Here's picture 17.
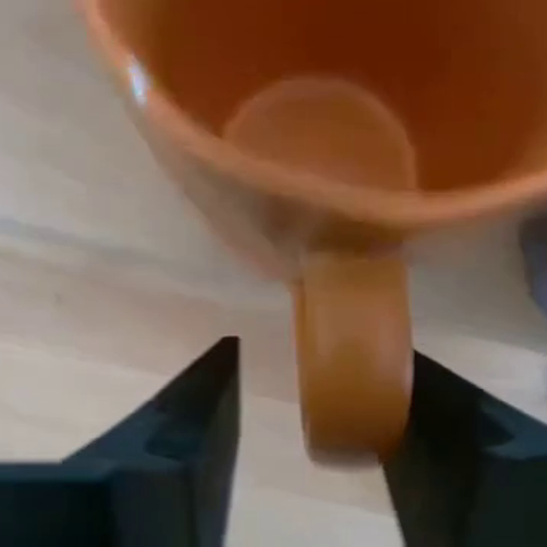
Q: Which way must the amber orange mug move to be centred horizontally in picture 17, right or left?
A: left
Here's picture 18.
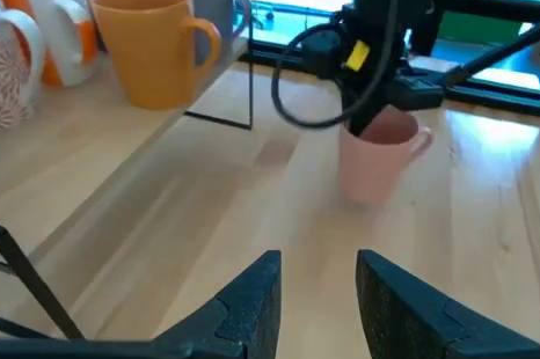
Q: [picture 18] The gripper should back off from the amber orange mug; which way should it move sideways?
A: right
